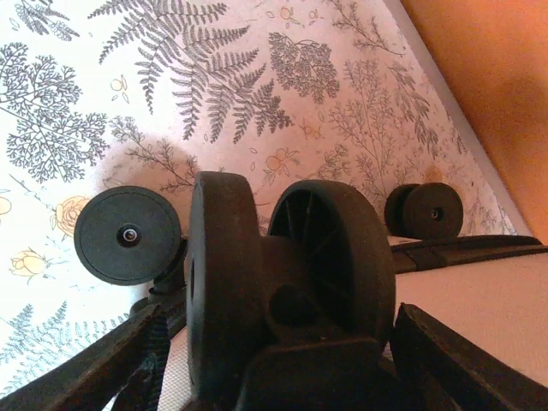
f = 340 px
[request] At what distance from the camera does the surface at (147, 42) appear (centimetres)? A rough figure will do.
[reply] 23cm
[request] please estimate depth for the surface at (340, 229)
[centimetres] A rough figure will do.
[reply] 9cm
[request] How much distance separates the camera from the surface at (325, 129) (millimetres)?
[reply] 292mm
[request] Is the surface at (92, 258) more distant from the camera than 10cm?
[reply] yes
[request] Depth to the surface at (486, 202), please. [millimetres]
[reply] 395mm
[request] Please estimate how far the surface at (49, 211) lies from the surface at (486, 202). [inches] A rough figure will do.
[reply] 17in
